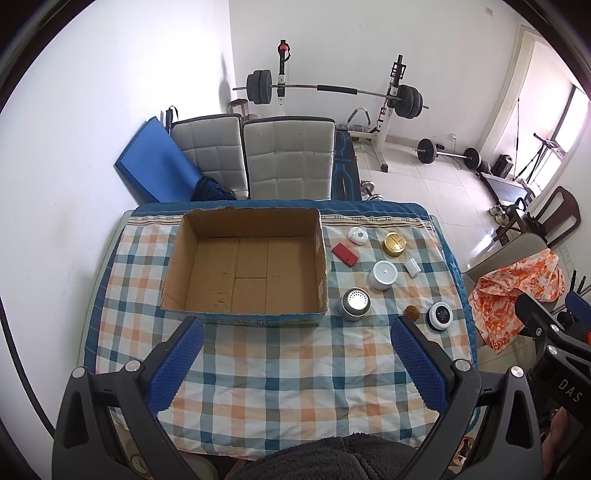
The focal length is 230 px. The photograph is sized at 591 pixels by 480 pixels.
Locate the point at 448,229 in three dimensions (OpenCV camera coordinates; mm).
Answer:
(1253, -170, 1522)

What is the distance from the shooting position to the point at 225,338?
1.463 feet

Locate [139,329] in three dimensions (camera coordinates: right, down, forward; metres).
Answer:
(-0.384, 0.196, 0.436)

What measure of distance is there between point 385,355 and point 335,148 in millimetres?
1683

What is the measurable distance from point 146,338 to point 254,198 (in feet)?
2.59

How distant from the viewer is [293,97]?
1741 millimetres

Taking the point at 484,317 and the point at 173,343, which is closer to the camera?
the point at 173,343

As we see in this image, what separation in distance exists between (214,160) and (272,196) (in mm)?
346

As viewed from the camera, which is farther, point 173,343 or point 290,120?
point 290,120

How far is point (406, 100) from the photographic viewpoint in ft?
4.52

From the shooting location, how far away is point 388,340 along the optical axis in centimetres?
44.7

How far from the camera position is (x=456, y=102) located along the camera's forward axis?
1.54m

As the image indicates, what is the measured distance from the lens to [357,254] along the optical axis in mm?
570

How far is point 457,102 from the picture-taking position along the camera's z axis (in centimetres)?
153.9

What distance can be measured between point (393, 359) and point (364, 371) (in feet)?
0.24

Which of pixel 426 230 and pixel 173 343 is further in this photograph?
pixel 426 230

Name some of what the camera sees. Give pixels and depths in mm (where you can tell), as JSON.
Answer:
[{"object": "brown ball", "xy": [411, 312]}, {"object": "white round jar", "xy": [383, 275], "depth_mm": 505}, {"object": "red case", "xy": [344, 255], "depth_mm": 565}, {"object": "blue mat", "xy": [155, 166], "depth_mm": 748}, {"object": "black-and-white puck", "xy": [440, 316], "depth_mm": 449}, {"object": "checked tablecloth", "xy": [296, 369], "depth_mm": 414}]

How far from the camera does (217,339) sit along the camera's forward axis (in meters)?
0.44
